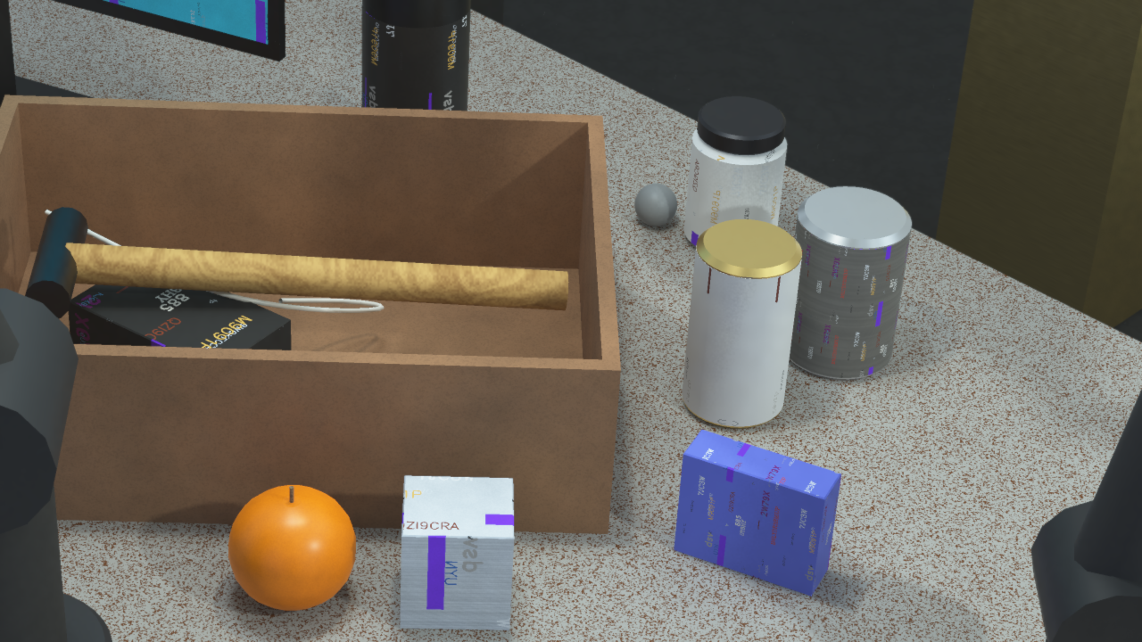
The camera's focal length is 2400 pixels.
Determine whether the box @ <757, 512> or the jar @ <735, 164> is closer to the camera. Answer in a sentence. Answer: Between the box @ <757, 512> and the jar @ <735, 164>, the lens is nearest to the box.
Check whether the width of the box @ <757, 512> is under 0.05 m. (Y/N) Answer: N.
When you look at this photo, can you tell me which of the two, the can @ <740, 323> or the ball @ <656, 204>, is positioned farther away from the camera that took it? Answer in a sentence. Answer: Between the ball @ <656, 204> and the can @ <740, 323>, the one that lies farther from the camera is the ball.
